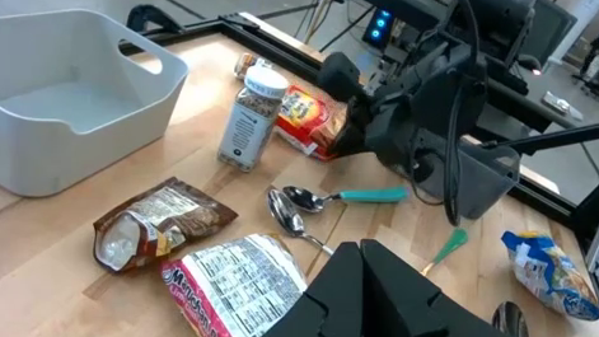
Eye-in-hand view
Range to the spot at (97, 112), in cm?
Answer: About 45.0 cm
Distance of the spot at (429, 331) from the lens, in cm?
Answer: About 6.0 cm
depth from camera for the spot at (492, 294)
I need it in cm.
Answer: About 45.7 cm
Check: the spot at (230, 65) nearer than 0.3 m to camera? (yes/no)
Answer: No
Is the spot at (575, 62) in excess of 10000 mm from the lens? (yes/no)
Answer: No
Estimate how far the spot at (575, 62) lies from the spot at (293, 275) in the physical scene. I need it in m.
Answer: About 4.818 m
